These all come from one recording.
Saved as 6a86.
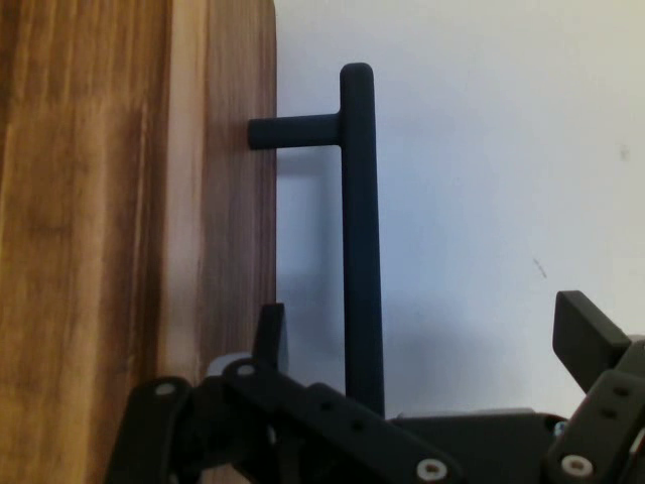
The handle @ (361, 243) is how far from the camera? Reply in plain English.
25.0 cm or so.
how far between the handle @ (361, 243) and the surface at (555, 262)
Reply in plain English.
My estimate is 10.1 cm.
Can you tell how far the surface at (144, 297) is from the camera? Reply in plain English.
Roughly 17.8 cm from the viewpoint.
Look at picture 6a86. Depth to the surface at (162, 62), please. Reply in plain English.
Looks like 19.2 cm.
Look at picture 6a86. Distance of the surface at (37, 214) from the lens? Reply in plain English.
18.8 cm from the camera.
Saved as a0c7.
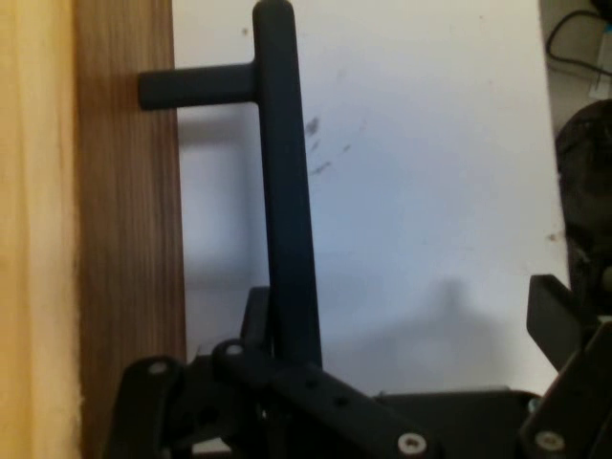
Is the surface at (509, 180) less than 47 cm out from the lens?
yes
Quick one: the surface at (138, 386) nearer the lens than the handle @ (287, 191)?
yes
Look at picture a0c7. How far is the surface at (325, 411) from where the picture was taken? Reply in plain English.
Around 10.6 cm.
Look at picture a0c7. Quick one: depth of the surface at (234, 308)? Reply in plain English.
Roughly 24.9 cm.
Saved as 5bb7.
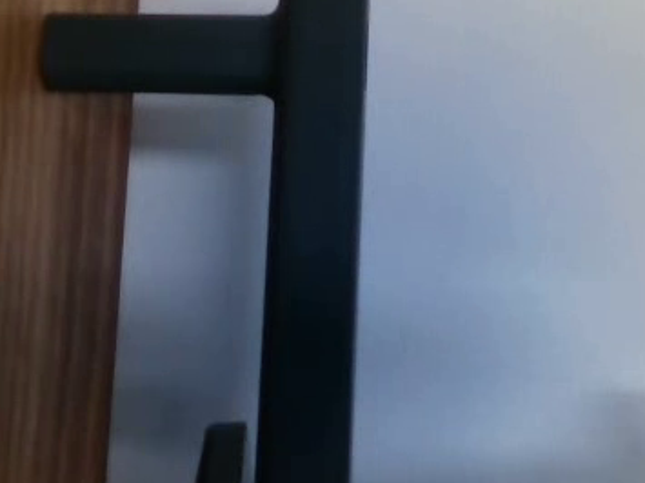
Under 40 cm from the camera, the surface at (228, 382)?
yes
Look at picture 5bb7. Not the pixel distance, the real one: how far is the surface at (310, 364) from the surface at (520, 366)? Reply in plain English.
My estimate is 6.6 cm.
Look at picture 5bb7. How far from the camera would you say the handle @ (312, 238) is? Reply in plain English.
Depth: 18.0 cm.
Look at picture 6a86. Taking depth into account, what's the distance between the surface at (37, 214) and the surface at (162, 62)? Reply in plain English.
About 6.1 cm, straight-line.
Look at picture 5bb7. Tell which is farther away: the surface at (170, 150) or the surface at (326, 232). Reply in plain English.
My answer is the surface at (170, 150).
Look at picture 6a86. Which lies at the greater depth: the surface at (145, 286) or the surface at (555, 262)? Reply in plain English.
The surface at (555, 262) is more distant.
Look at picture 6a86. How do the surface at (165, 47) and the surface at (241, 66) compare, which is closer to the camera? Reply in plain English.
That's the surface at (165, 47).
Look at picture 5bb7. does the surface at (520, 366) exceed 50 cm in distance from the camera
no
